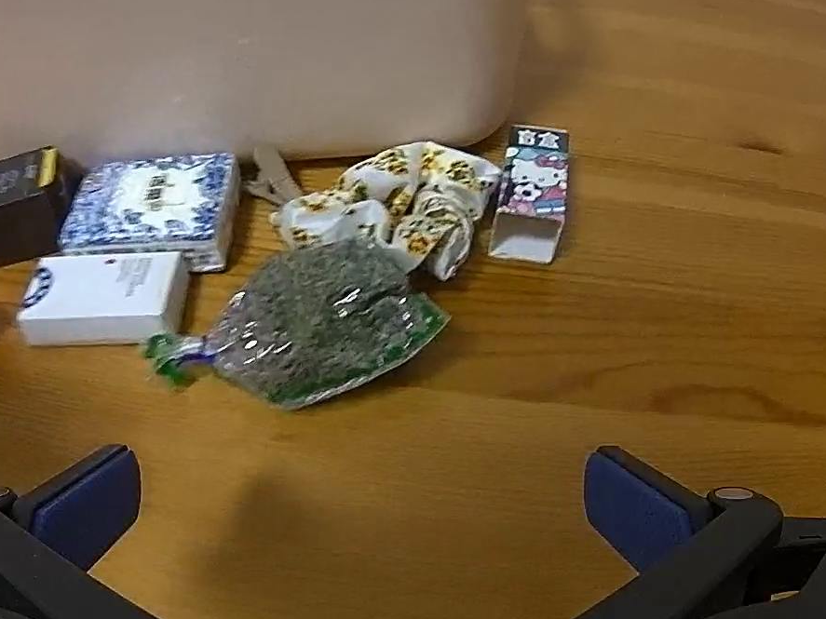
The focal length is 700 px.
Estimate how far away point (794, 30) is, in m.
0.37
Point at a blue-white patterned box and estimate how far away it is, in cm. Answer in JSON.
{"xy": [177, 203], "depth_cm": 24.9}
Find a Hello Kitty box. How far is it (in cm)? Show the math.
Location: (534, 181)
Edge pixels: (500, 188), (565, 199)
Span in the image = √((565 − 500)² + (199 − 188)²) = 66 px
Physical span ≈ 2.4 cm
Depth = focal length × physical span / span in the image = 700 × 2.4 / 66 = 25.5 cm
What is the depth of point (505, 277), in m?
0.25
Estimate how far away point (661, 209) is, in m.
0.27
